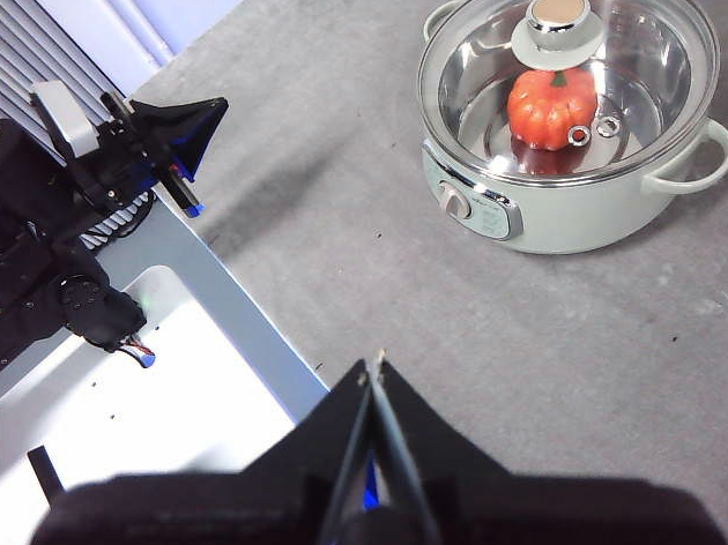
Along the viewing direction, how far away is the spot at pixel (336, 314) (cm)? Roughly is fine.
About 55 centimetres

is the spot at pixel (47, 501) more distant from the lens than the spot at pixel (180, 312)
(yes/no)
No

Which of these is closer to the viewer: the spot at pixel (168, 394) or the spot at pixel (654, 264)?
The spot at pixel (654, 264)

Work out which of the spot at pixel (376, 307) and the spot at pixel (659, 192) is closer to the camera.
The spot at pixel (659, 192)

I'm wondering how far the spot at pixel (376, 307) is from the spot at pixel (654, 264). In cm, please. Roughly is fine.
About 27 centimetres

